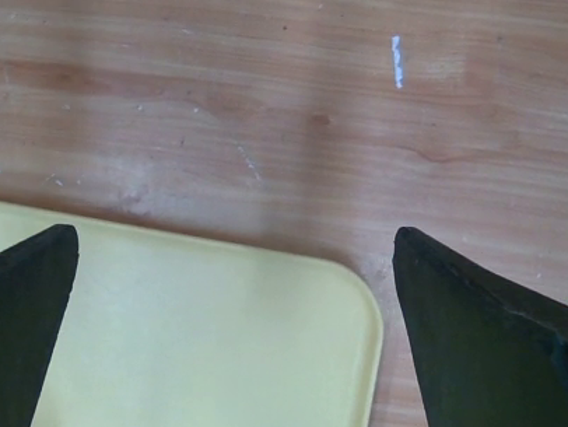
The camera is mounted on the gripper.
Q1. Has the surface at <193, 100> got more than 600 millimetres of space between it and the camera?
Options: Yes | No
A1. No

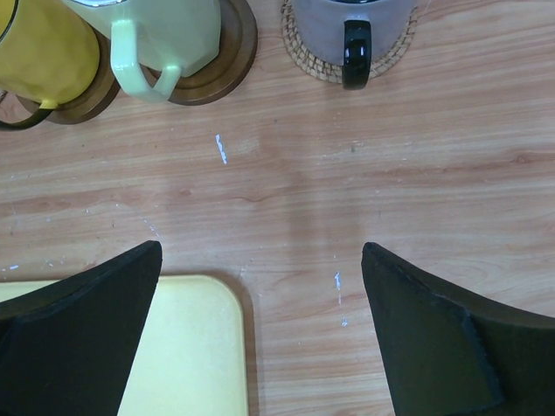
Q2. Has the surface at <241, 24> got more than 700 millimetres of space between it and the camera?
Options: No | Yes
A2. No

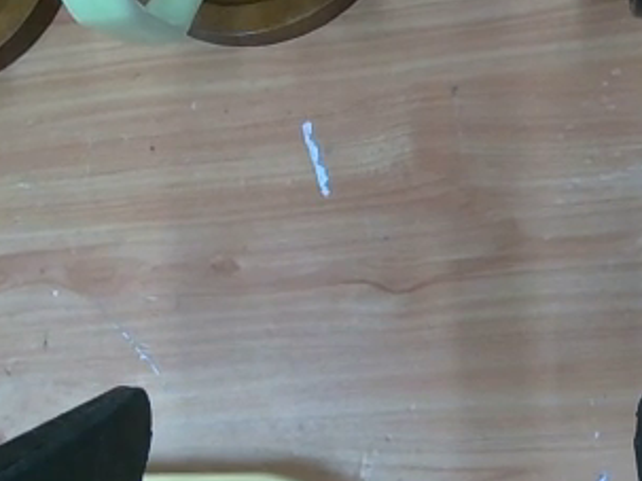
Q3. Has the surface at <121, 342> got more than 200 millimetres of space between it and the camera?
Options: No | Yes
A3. Yes

